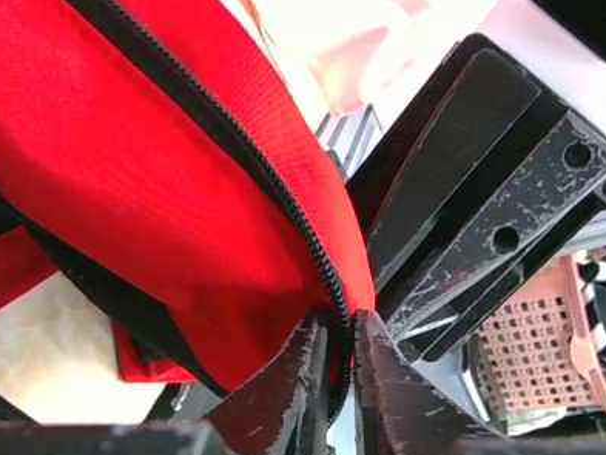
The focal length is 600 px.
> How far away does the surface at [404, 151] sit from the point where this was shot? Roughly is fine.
20 centimetres
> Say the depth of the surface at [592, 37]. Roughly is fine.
19 centimetres
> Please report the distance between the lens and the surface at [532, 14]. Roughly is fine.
19 centimetres
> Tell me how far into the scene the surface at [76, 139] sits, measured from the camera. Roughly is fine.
13 centimetres
